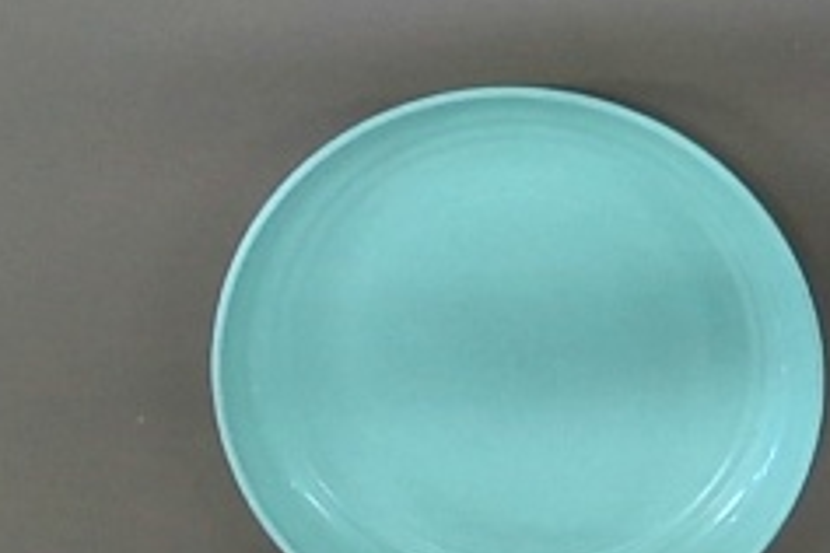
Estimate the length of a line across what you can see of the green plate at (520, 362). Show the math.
Real span ≈ 19.6 cm
Opposite edges: (211, 372), (821, 372)
Span in the image = 821 - 211 = 610 px
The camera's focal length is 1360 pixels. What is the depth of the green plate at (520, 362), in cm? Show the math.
Depth = focal length · real span / span in the image = 1360 · 19.6 / 610 = 43.7 cm
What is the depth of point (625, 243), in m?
0.447
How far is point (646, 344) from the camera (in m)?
0.455
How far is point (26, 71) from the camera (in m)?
0.441
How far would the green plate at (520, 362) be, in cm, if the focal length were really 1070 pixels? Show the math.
Depth = focal length · real span / span in the image = 1070 · 19.6 / 610 = 34.4 cm
